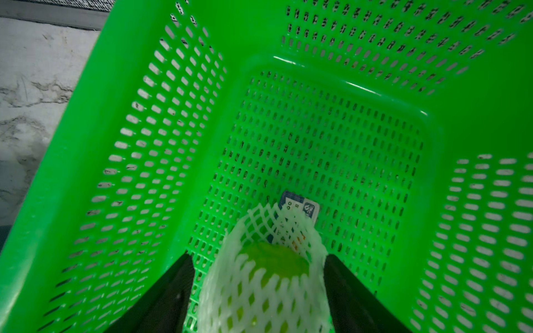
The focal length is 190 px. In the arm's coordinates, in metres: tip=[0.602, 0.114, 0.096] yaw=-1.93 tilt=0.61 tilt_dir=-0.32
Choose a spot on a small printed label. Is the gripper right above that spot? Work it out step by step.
Small printed label: at (299, 206)
Spot straight below the gripper: (262, 236)
Error right in the image ≈ 0.032 m
Error up in the image ≈ 0.025 m
Image right, in the arm's axes = (cos(yaw), sin(yaw)) = (cos(-1.93), sin(-1.93)) = (-0.352, -0.936)
Image up, in the arm's axes = (-sin(yaw), cos(yaw)) = (0.936, -0.352)
Move = error right × image right + error up × image up = 0.032 × (-0.352, -0.936) + 0.025 × (0.936, -0.352) = (0.012, -0.039) m
Target = tip + move = (0.602, 0.114) + (0.012, -0.039) = (0.614, 0.075) m
Distance to move = √(0.012² + (-0.039)²) = 0.041 m
Lined up (within 0.02 m)? 0.041 ≥ 0.02, so no
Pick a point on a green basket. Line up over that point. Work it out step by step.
Green basket: at (115, 115)
Spot straight below the gripper: (262, 236)
Error right in the image ≈ -0.071 m
Error up in the image ≈ 0.070 m
Image right, in the arm's axes = (cos(yaw), sin(yaw)) = (cos(-1.93), sin(-1.93)) = (-0.352, -0.936)
Image up, in the arm's axes = (-sin(yaw), cos(yaw)) = (0.936, -0.352)
Move = error right × image right + error up × image up = -0.071 × (-0.352, -0.936) + 0.070 × (0.936, -0.352) = (0.091, 0.042) m
Target = tip + move = (0.602, 0.114) + (0.091, 0.042) = (0.693, 0.156) m
Distance to move = √(0.091² + 0.042²) = 0.100 m
Lined up before moving (within 0.02 m)? 0.100 ≥ 0.02, so no
